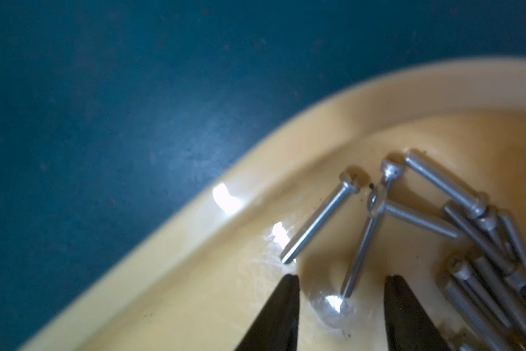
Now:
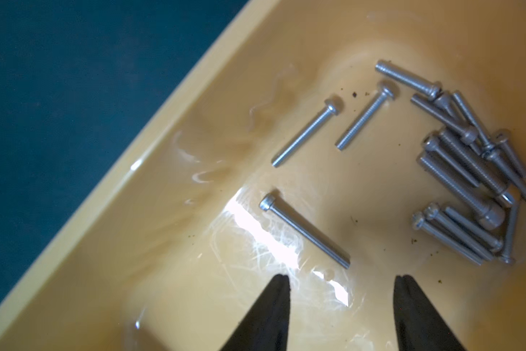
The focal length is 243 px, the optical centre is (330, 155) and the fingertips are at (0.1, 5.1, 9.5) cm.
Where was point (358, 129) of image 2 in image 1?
[371, 232]
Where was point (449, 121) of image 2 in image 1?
[491, 251]
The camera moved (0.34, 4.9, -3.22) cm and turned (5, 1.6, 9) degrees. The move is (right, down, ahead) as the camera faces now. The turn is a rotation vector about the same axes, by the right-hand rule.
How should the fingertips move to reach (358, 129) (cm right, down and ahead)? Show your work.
Same point in image 1: (371, 232)
Lens distortion: small
Corrected for the turn = (371, 232) rotated by (-5, -1.6, -9) degrees = (379, 248)
Parallax in y = 248 - 129 = 119 px
Pixels from centre = 248 - 155 = 93 px
Depth = (focal length × move down - pixels from centre × move ahead) / parallax = (243 × 4.9 - 93 × (-3.22)) / 119 = (1190.7 - (-299.46)) / 119 = 1490.16 / 119 = 12.5 cm
Right of the camera = (x - centre x) × depth / focal length = (358 - 330) × 12.5 / 243 = 1.4 cm
Down from the camera = (y - centre y) × depth / focal length = (129 - 155) × 12.5 / 243 = -1.3 cm
From the fingertips = (right, down, depth) - fingertips = (1.4, -1.3, 12.5) - (0.1, 5.1, 9.5) = (1.3, -6.4, 3.0) cm
Between the fingers? no
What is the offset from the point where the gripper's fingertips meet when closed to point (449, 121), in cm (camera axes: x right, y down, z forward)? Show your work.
Same point in image 1: (491, 251)
Lens distortion: small
Corrected for the turn = (491, 251) rotated by (-5, -1.6, -9) degrees = (501, 247)
Parallax in y = 247 - 121 = 126 px
Pixels from centre = 247 - 155 = 92 px
Depth = (focal length × move down - pixels from centre × move ahead) / parallax = (243 × 4.9 - 92 × (-3.22)) / 126 = (1190.7 - (-296.24)) / 126 = 1486.94 / 126 = 11.8 cm
Right of the camera ≈ 5.8 cm
Down from the camera ≈ -1.5 cm
From the fingertips = (right, down, depth) - fingertips = (5.8, -1.5, 11.8) - (0.1, 5.1, 9.5) = (5.7, -6.6, 2.3) cm
Between the fingers? no
